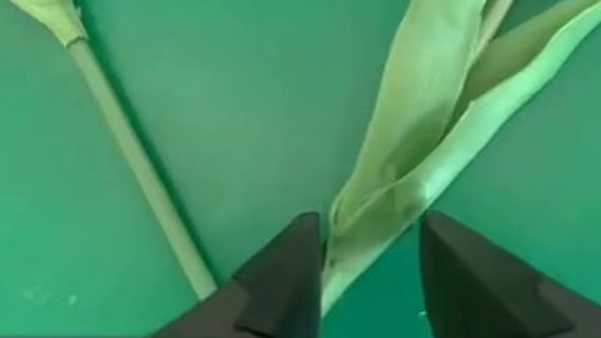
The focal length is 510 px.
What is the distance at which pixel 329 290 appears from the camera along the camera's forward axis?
117mm

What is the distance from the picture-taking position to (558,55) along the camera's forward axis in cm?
11.2

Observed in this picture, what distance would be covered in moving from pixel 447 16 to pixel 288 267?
6.6 cm

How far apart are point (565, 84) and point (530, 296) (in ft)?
0.23

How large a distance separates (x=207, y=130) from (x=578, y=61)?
0.09 m

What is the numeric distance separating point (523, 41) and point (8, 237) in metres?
0.14

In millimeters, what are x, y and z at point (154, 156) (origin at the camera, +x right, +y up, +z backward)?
(-38, 3, -136)

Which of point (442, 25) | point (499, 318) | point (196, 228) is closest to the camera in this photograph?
point (499, 318)

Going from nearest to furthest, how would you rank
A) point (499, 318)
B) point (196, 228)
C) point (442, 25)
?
point (499, 318) → point (442, 25) → point (196, 228)

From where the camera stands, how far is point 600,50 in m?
0.12

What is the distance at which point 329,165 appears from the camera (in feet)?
0.41

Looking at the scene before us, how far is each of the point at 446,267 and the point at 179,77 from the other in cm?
8.6

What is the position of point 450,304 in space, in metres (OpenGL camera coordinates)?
(0.027, -0.024, -0.091)

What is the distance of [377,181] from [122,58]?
0.259 ft

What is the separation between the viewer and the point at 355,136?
0.411 feet

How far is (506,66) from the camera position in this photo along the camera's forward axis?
0.364ft

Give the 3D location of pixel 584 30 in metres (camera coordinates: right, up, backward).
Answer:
(0.066, 0.032, -0.113)

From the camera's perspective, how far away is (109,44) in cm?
14.1

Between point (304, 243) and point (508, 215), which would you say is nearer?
point (304, 243)

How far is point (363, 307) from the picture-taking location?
0.12 metres

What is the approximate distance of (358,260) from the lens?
0.375 ft

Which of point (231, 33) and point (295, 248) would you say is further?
point (231, 33)

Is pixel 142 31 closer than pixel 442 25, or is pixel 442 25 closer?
pixel 442 25
